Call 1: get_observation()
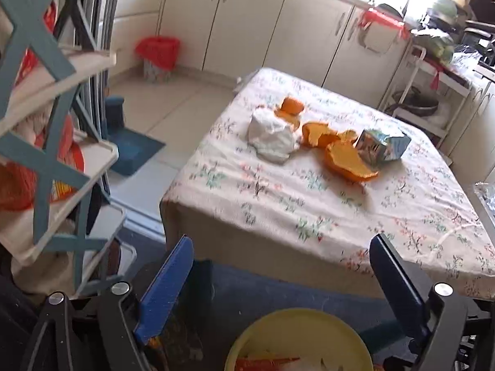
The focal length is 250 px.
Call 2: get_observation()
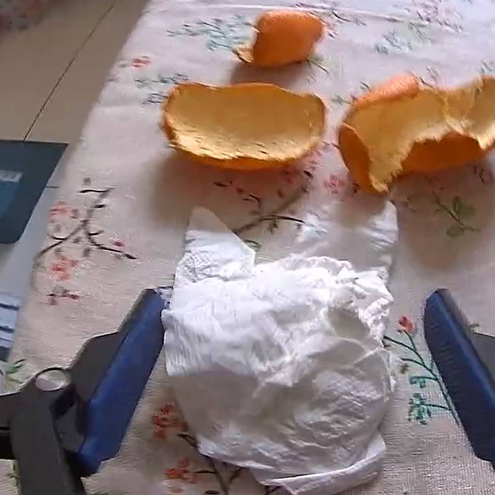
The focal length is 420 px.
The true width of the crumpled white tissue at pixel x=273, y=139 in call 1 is 7.3 cm.
